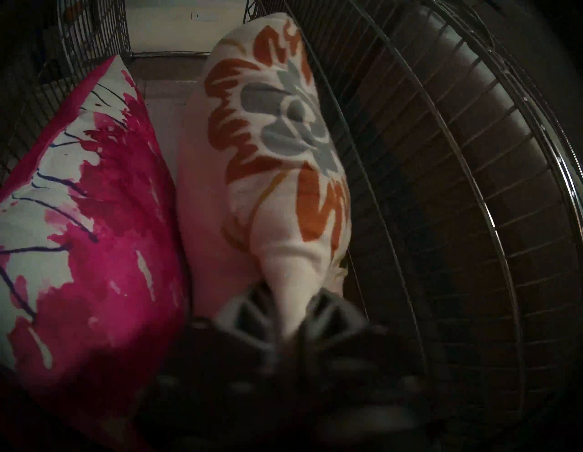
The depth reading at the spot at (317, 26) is 27.4 centimetres.
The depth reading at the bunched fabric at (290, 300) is 8.4 centimetres.
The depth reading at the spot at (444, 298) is 16.7 centimetres.
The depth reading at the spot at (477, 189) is 13.1 centimetres.
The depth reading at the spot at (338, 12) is 23.1 centimetres.
